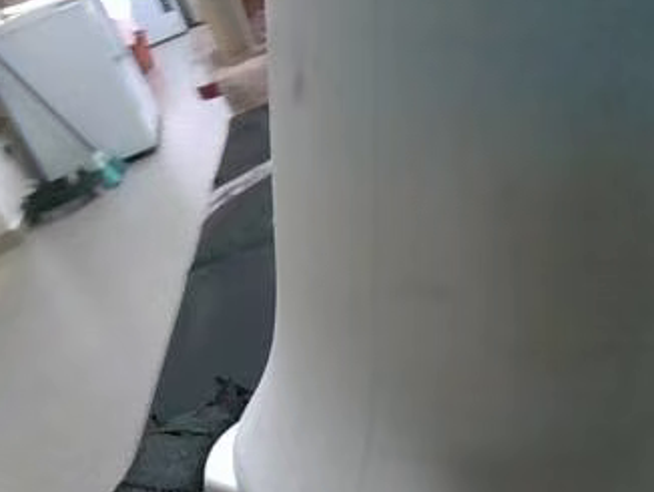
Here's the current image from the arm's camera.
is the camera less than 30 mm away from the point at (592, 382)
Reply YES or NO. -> NO
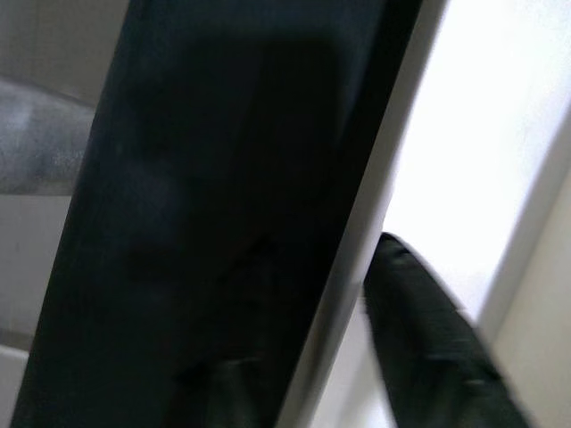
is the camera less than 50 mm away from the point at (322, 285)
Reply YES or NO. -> NO
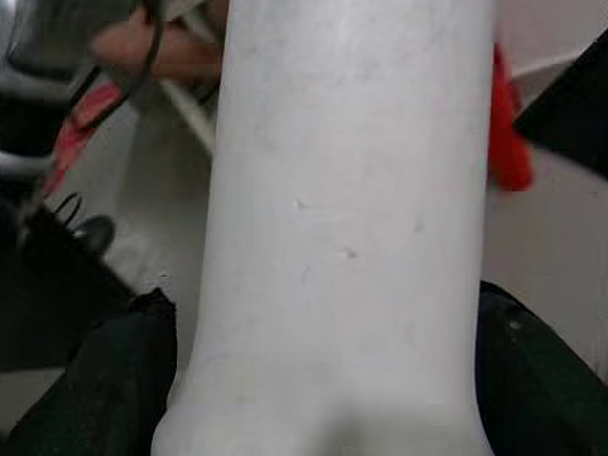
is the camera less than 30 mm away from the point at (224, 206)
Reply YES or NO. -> NO
